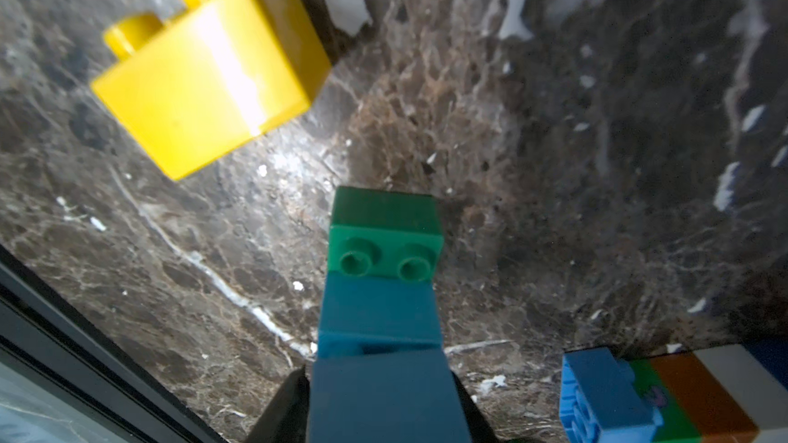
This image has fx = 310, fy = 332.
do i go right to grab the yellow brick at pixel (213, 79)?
no

